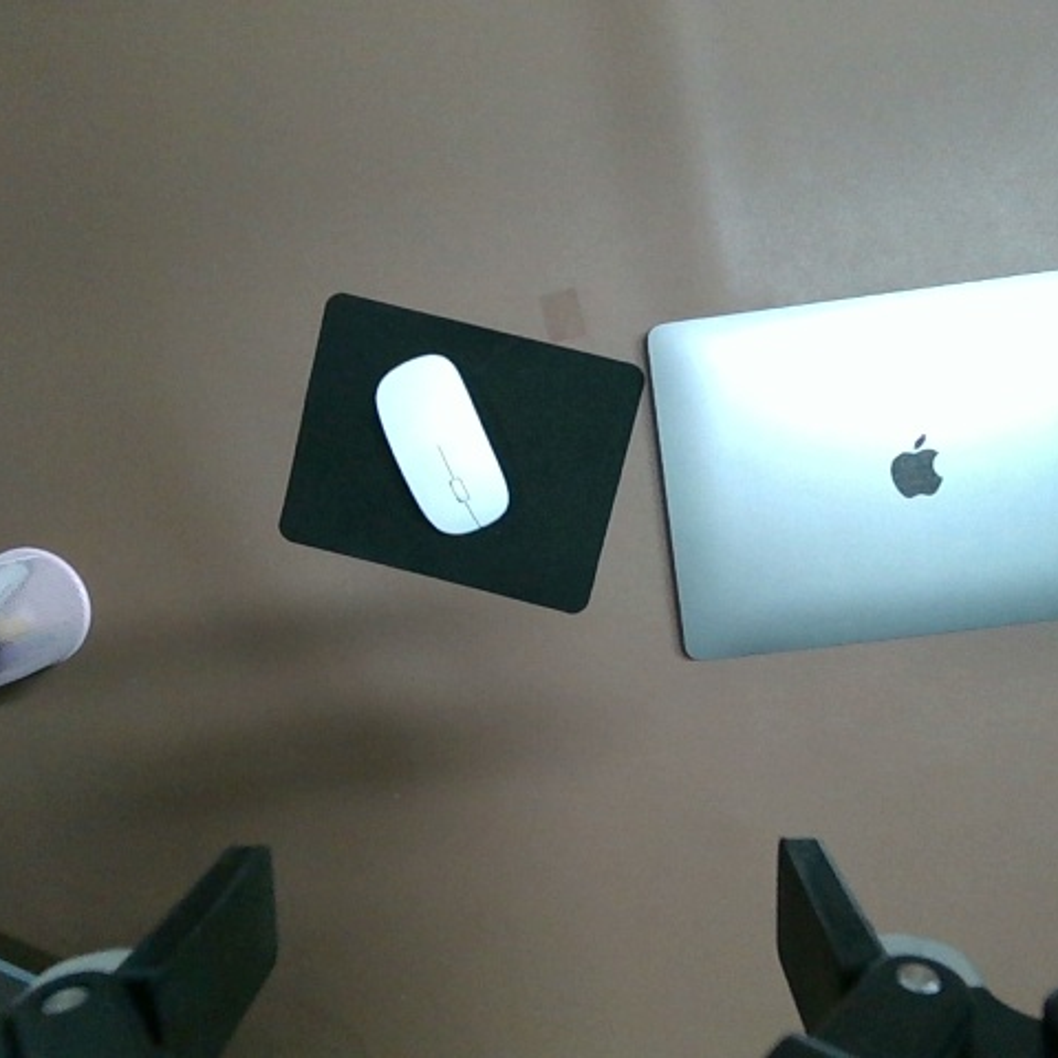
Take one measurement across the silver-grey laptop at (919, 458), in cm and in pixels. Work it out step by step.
Real size ≈ 20.8 cm
Endpoints: (899, 293), (940, 630)
Size in the image = √((940 − 899)² + (630 − 293)²) = 339 px
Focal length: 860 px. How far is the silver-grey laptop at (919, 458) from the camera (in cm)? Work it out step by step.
Distance = focal length × real size ÷ size in the image = 860 × 20.8 ÷ 339 = 52.8 cm
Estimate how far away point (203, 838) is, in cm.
58.2
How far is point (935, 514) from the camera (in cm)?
52.3
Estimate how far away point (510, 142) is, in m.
0.517
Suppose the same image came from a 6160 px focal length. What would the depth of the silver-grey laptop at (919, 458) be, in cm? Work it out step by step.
Distance = focal length × real size ÷ size in the image = 6160 × 20.8 ÷ 339 = 378.0 cm
